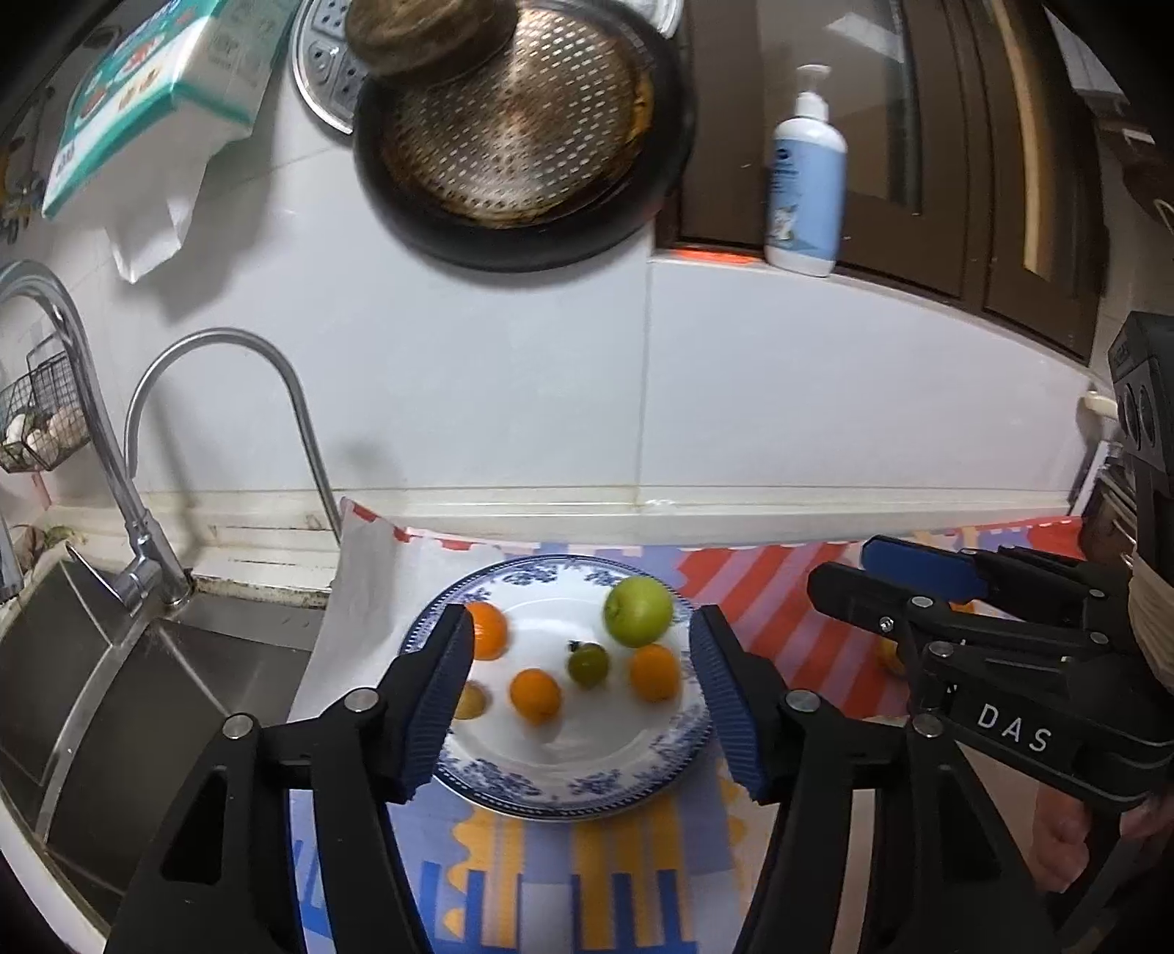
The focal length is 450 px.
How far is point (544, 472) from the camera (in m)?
0.372
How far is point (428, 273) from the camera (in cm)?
27.9
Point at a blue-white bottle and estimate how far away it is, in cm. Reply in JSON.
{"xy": [808, 177], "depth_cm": 24.0}
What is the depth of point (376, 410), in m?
0.336
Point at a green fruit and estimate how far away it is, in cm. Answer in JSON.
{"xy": [637, 610], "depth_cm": 28.7}
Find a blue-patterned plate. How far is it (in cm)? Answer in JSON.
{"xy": [609, 750], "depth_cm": 23.7}
